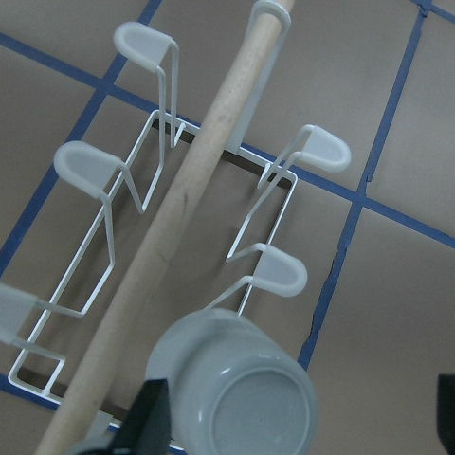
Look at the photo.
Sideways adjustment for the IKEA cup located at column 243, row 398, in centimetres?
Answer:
left: 2.2
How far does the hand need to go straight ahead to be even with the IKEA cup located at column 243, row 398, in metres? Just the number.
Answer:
0.014
